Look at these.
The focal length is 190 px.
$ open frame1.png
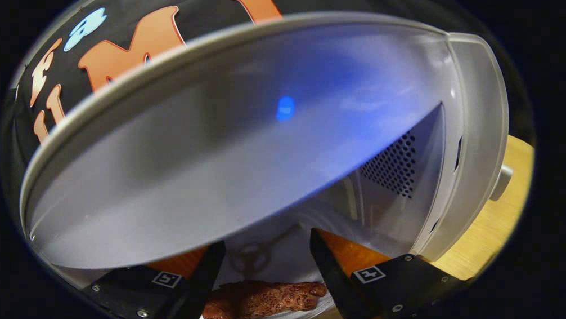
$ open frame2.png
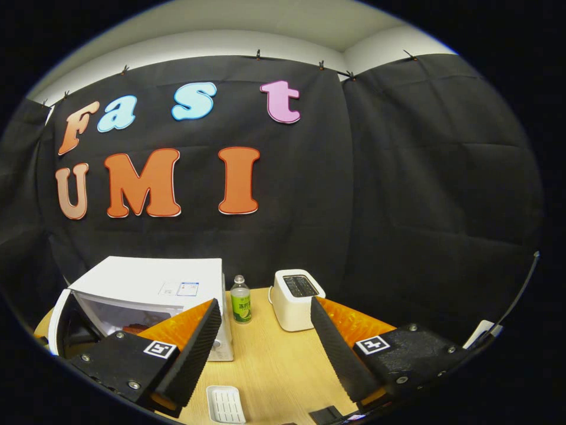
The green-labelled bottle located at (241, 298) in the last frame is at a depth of 19.3 inches.
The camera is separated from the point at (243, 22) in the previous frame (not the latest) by 14.0 inches.
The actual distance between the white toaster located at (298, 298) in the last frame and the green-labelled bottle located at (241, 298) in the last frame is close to 6.7 inches.
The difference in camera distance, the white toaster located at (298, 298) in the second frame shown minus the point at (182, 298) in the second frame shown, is 6.5 inches.
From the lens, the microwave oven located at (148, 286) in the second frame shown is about 13.2 inches away.
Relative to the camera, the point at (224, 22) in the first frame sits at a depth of 13.2 inches.
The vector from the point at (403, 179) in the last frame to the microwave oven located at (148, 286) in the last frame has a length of 38.5 inches.
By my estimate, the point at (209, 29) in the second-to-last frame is 12.9 inches from the camera.
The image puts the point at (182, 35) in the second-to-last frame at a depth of 12.0 inches.
